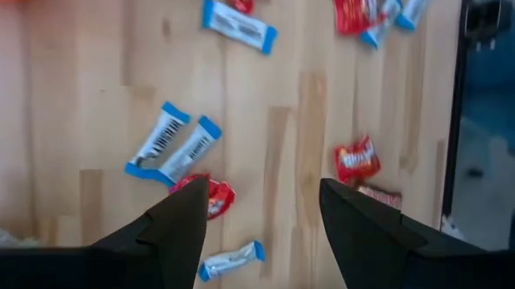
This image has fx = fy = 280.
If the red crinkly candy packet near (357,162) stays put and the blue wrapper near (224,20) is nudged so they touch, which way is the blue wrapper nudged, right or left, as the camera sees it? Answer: right
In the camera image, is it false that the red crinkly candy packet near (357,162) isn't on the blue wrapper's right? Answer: yes
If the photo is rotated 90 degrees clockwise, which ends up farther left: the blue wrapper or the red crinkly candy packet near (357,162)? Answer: the red crinkly candy packet
